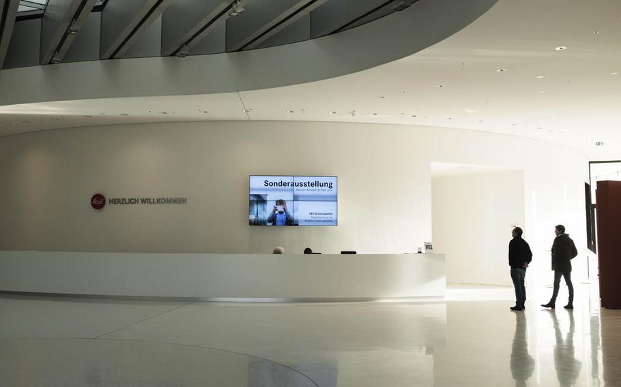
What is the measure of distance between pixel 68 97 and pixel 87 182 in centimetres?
318

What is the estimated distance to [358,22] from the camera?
960 centimetres

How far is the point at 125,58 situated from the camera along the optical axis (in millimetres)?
11508

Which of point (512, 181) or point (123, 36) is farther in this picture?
point (512, 181)

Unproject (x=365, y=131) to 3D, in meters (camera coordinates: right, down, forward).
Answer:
(1.35, -1.54, 13.87)

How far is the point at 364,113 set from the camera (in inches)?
496

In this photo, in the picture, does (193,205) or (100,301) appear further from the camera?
(193,205)

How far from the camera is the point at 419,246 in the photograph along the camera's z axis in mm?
13828

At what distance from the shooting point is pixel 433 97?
10914mm

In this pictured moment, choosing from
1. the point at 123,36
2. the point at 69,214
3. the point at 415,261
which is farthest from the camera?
the point at 69,214

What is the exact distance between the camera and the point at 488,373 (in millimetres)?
5137

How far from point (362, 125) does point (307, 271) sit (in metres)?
4.34

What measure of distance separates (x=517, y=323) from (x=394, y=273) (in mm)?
3586

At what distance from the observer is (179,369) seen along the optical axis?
5.18 metres

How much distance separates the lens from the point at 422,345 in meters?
6.56

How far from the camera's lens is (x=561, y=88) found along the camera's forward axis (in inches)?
390

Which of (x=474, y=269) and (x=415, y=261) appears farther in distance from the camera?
(x=474, y=269)

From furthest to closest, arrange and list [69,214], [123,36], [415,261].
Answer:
[69,214] > [415,261] > [123,36]

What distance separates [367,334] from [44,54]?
877 centimetres

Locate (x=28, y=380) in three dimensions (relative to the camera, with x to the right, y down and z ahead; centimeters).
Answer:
(-239, 159, 477)

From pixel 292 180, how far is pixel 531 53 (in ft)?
21.8

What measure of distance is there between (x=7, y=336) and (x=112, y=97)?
5688 mm

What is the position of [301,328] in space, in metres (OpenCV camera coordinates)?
(-0.13, 1.89, 7.84)
